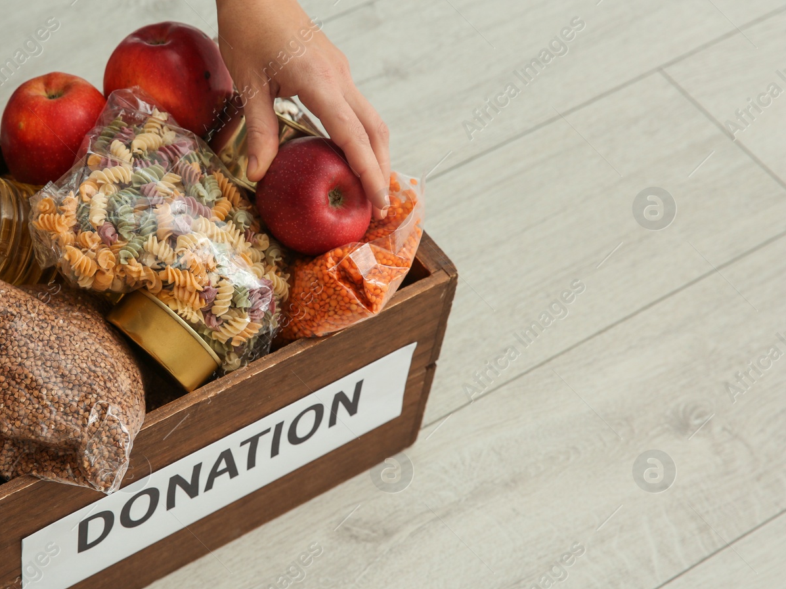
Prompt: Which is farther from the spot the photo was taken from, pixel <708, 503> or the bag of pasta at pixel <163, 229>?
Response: pixel <708, 503>

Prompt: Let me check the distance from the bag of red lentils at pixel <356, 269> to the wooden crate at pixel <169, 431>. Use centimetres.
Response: around 15.8 cm

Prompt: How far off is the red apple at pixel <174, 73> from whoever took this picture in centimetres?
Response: around 112.4 cm

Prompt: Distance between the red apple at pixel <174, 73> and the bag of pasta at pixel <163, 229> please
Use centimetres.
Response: around 14.0 cm

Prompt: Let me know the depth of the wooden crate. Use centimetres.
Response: around 105.5 cm

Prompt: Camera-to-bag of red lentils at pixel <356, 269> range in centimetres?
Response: around 106.3 cm

